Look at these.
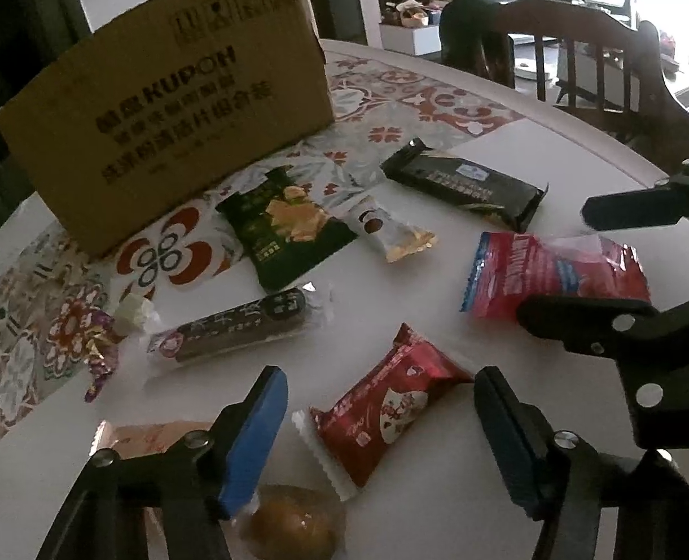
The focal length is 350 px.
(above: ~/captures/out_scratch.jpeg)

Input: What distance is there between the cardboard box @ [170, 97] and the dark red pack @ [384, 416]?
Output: 22.1 cm
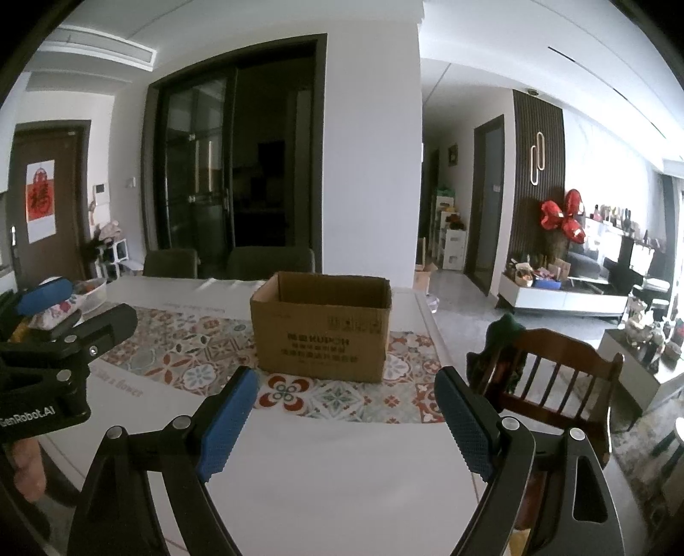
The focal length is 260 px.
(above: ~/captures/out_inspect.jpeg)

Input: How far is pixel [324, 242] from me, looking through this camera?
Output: 163.2 cm
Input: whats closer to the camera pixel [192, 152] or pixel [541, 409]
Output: Pixel [541, 409]
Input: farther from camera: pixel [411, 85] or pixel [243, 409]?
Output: Pixel [411, 85]
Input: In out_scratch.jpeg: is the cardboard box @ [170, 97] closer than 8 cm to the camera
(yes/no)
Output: No
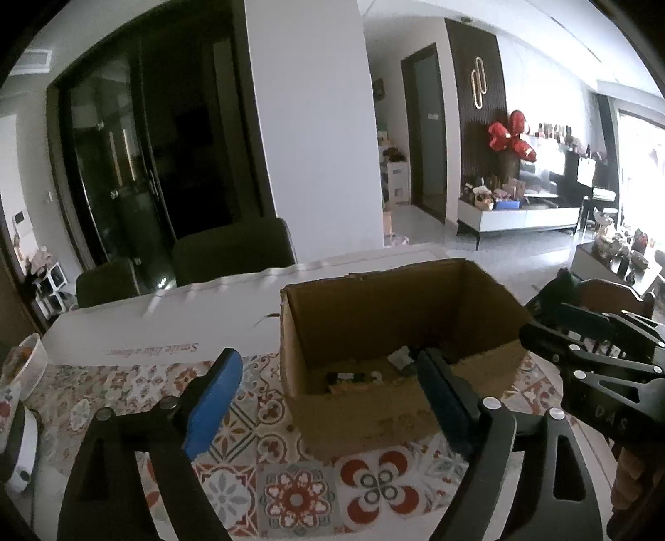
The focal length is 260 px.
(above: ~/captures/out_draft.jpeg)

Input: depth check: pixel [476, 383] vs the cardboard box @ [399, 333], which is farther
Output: The cardboard box @ [399, 333]
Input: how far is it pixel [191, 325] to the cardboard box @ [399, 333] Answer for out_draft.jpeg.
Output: 41.9 cm
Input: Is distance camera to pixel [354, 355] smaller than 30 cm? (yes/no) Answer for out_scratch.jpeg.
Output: Yes
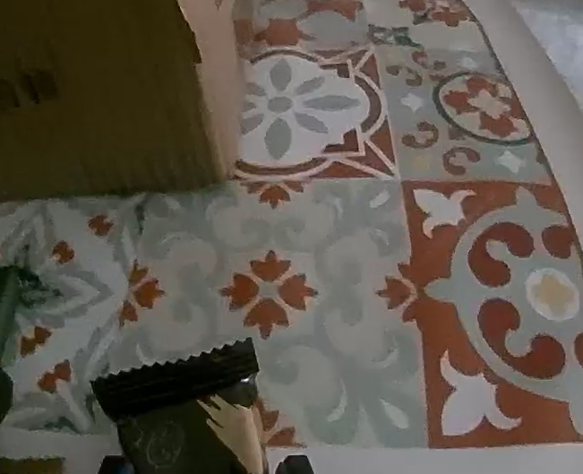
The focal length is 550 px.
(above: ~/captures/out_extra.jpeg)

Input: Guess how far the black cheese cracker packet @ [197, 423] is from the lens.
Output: 11.8 cm
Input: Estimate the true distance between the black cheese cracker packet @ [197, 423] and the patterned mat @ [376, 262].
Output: 8.1 cm
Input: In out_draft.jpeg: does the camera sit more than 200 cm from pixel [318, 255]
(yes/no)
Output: No
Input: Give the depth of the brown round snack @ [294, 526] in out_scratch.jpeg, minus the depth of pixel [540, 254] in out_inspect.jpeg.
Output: -205.4 cm
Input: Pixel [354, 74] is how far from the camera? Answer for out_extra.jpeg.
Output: 24.5 cm
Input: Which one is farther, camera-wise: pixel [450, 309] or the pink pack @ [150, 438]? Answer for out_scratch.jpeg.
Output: Pixel [450, 309]
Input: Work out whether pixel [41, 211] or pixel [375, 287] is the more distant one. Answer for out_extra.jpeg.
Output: Pixel [41, 211]
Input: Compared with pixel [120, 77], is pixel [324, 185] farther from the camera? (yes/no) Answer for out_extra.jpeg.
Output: Yes
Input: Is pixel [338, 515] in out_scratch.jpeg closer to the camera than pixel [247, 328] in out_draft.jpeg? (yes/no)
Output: Yes
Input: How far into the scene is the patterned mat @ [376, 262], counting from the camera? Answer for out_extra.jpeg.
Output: 17.3 cm
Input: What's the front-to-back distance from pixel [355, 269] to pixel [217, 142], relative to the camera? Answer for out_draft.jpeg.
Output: 61.7 cm
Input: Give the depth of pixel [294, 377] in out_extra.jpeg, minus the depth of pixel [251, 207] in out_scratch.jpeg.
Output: -4.9 cm
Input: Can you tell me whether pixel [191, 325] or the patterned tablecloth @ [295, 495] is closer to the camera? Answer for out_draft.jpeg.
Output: The patterned tablecloth @ [295, 495]
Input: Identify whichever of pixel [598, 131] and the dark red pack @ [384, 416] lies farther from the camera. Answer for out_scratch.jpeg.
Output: Pixel [598, 131]
